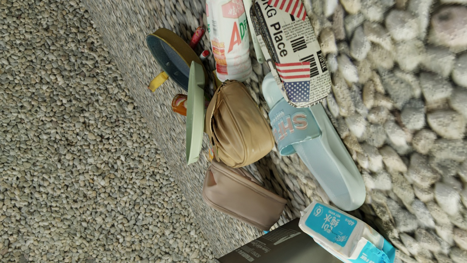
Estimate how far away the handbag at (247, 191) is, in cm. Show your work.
Edges: (204, 177), (282, 212)
Actual span across the line of sight ≈ 21.3 cm
Apparent span = sqrt((282 - 204)^2 + (212 - 177)^2) = 85 px
Focal length ≈ 330 px
Distance from the camera = focal length * actual span / apparent span = 330 * 21.3 / 85 = 82.7 cm
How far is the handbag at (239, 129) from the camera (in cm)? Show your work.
Edges: (222, 83), (251, 164)
Actual span across the line of sight ≈ 16.2 cm
Apparent span = sqrt((251 - 222)^2 + (164 - 83)^2) = 86 px
Distance from the camera = focal length * actual span / apparent span = 330 * 16.2 / 86 = 62.2 cm
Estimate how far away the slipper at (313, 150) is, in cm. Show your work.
Edges: (268, 72), (347, 210)
Actual span across the line of sight ≈ 24.6 cm
Apparent span = sqrt((347 - 268)^2 + (210 - 72)^2) = 159 px
Distance from the camera = focal length * actual span / apparent span = 330 * 24.6 / 159 = 51.1 cm
